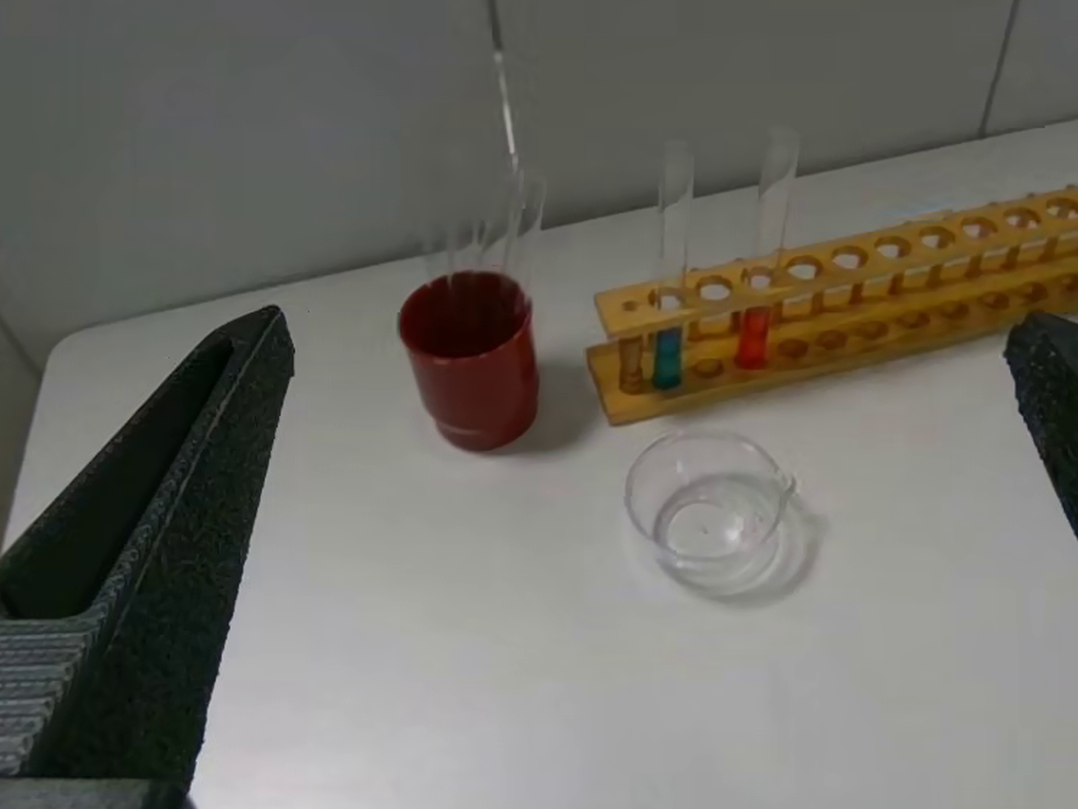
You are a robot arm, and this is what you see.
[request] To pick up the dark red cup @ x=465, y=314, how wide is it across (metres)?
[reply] I'd estimate 0.07 metres.
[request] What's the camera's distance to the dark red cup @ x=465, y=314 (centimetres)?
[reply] Roughly 59 centimetres from the viewpoint.
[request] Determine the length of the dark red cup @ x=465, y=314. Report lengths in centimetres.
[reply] It comes to about 11 centimetres.
